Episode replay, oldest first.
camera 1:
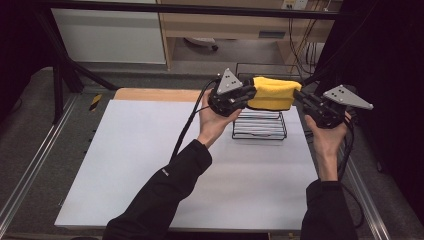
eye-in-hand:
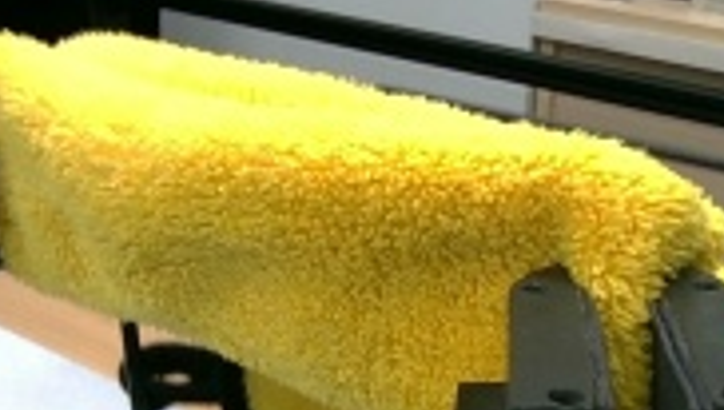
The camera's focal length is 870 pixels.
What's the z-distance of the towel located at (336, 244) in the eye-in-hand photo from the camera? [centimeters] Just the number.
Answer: 11.9
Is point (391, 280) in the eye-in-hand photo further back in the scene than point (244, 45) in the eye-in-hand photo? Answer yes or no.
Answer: no
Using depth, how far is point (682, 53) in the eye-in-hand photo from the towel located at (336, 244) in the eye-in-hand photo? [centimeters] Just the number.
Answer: 128.0
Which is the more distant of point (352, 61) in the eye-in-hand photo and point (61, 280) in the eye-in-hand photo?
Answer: point (352, 61) in the eye-in-hand photo
